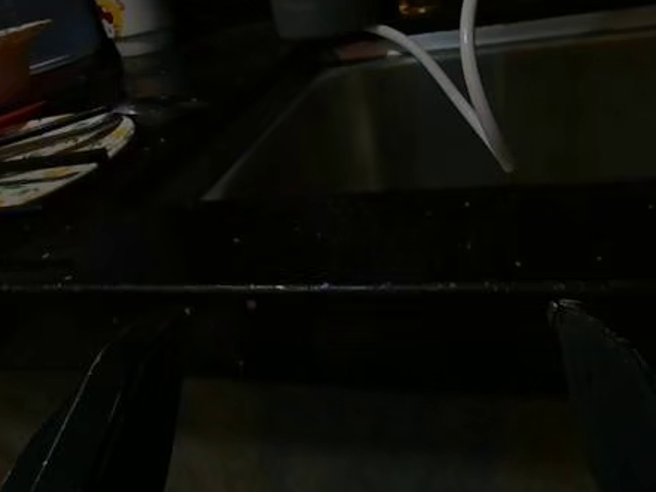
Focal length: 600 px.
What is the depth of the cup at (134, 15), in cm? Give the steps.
Real span: about 7.4 cm
Edges: (103, 22), (169, 8)
Span in pixels = sqrt((169 - 103)^2 + (22 - 8)^2) = 67 px
Distance from the camera = focal length * real span / span in pixels = 600 * 7.4 / 67 = 66.3 cm
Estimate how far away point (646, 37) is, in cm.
52.8
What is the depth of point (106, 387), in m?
0.080
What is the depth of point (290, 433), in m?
0.249
